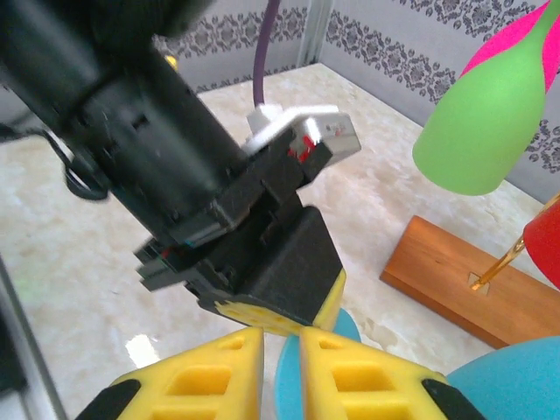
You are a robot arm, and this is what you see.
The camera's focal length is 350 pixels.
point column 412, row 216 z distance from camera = 20.2 inches.
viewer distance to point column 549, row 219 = 9.2 inches.
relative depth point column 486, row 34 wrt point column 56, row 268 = 8.4 inches.
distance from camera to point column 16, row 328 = 12.7 inches.
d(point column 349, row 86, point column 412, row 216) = 15.2 inches.
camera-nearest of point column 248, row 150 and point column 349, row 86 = Point column 248, row 150.
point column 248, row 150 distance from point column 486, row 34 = 24.7 inches.
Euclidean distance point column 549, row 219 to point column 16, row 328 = 18.0 inches.
